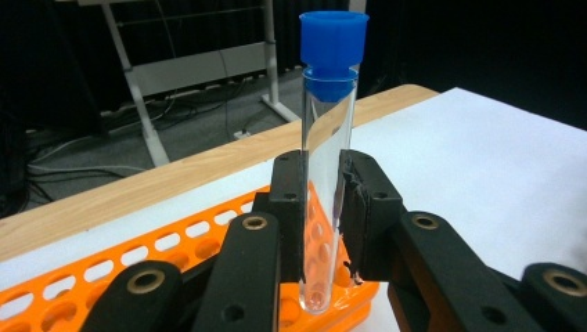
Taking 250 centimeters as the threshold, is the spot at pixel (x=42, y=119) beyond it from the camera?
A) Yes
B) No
B
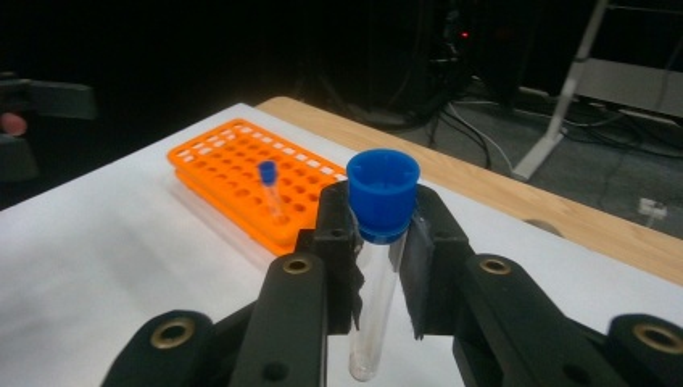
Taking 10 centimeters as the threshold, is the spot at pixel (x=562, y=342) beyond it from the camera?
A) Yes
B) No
B
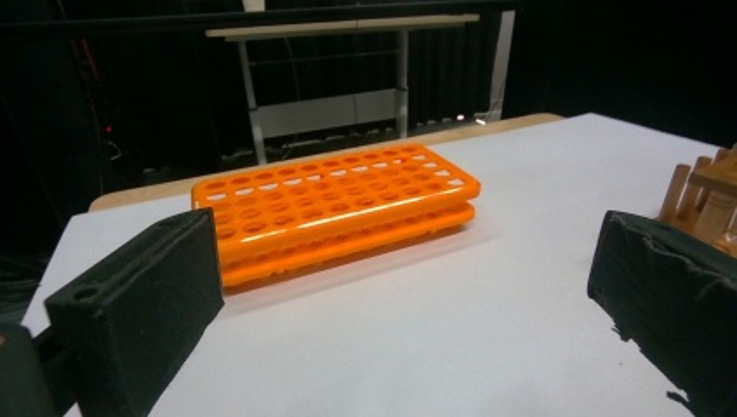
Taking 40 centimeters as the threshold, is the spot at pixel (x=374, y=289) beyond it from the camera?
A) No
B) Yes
A
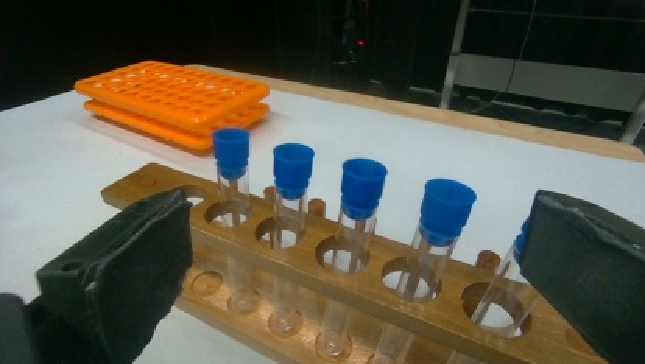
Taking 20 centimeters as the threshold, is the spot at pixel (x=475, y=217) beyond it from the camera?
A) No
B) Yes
B
